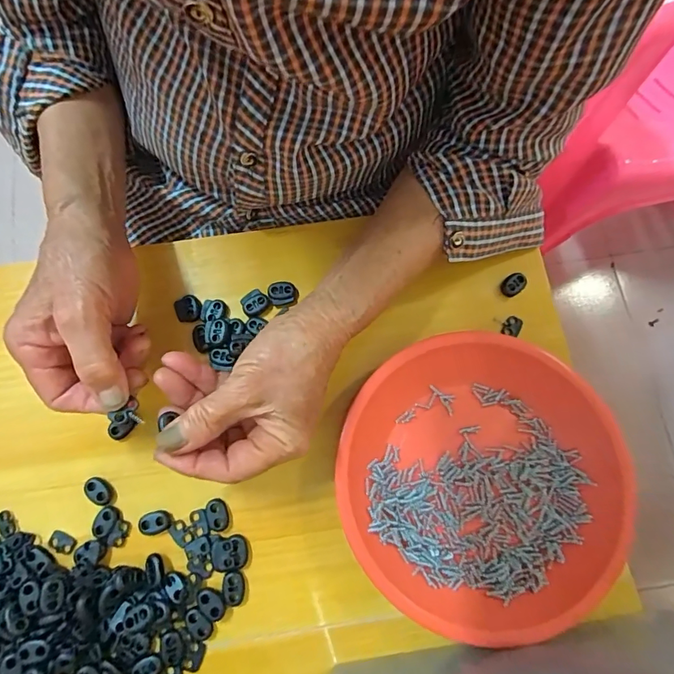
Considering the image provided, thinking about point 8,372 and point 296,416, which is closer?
point 296,416

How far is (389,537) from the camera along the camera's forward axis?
0.30 metres

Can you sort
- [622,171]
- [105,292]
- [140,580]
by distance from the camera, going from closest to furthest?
[105,292], [140,580], [622,171]

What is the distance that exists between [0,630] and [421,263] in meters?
0.37

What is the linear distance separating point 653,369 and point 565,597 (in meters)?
0.70

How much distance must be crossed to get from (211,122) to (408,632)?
1.198 feet

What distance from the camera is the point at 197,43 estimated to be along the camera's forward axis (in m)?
0.26

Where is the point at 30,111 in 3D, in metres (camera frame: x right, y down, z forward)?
(-0.213, -0.157, 0.294)

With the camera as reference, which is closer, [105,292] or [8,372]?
[105,292]

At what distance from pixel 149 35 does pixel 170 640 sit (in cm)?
39.7

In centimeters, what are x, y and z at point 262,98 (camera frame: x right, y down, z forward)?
(-4.8, -15.1, 27.6)

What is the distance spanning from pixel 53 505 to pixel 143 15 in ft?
1.12

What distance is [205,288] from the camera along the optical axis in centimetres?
34.5

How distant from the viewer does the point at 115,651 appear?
281 millimetres

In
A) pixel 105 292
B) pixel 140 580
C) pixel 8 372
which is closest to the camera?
pixel 105 292

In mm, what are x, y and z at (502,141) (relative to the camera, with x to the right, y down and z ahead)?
(110, -131, 302)

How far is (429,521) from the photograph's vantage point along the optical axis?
31.3cm

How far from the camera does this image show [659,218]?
35.95 inches

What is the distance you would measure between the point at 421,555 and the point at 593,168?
1.860ft

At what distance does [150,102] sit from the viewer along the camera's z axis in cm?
30.2

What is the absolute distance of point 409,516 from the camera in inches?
12.31

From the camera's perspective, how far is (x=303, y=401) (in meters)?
0.26

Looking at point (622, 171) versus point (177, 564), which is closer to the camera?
point (177, 564)
